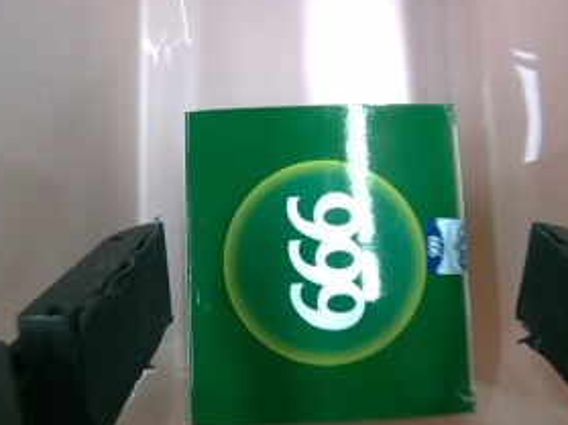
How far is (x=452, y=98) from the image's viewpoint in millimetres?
202

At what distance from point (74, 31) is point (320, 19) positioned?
0.112 m

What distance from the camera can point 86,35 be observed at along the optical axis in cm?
20.4

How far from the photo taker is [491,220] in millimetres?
197

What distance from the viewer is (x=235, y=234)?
13.2cm

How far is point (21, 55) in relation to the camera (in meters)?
0.203

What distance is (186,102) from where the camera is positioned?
0.201 metres

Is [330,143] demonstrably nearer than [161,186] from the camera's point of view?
Yes

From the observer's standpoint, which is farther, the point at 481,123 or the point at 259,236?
the point at 481,123

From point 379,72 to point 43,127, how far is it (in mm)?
153

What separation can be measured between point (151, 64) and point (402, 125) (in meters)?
0.125

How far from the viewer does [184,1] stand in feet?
0.676

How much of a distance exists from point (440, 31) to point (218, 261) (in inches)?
6.10

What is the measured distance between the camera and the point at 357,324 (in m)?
0.128

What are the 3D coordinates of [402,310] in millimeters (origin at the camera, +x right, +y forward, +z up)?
(35, 127, -29)

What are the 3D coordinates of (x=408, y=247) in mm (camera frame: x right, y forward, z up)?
(37, 129, -10)

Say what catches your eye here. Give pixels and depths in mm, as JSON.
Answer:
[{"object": "green packet", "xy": [328, 269], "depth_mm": 130}]
